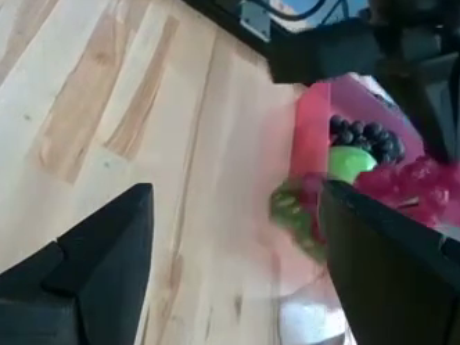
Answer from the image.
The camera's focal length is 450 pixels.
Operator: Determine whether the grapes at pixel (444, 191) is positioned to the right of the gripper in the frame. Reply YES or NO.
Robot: YES.
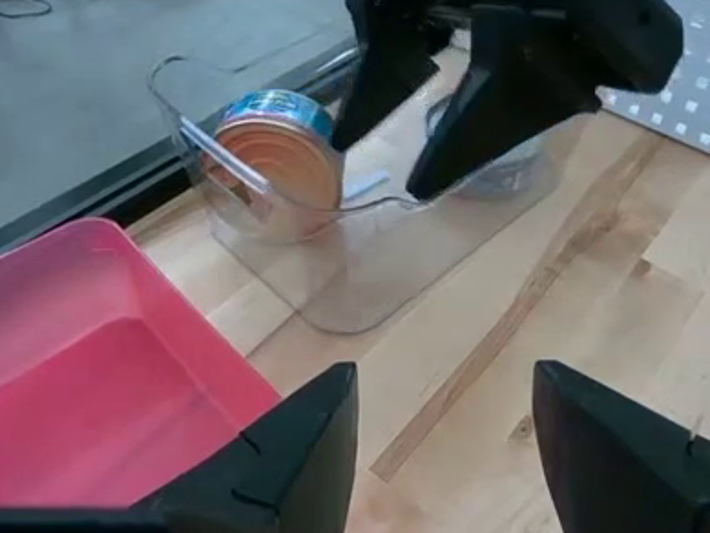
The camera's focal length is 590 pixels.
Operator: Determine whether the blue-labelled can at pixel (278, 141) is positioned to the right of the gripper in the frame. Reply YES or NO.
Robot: NO.
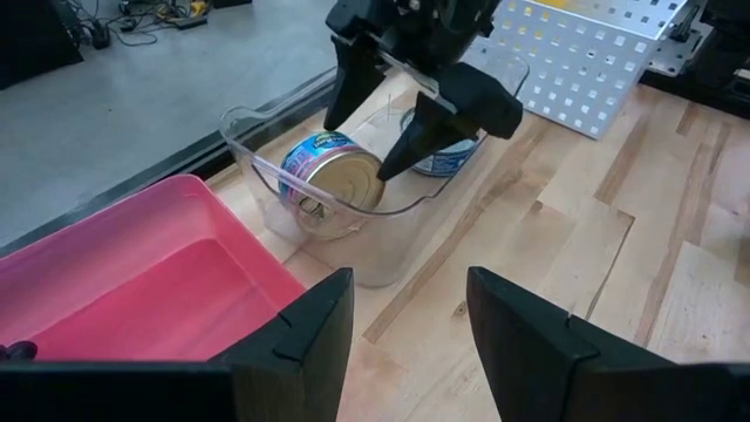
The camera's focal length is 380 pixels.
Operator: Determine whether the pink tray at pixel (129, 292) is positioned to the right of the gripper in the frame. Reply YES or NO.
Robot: NO.
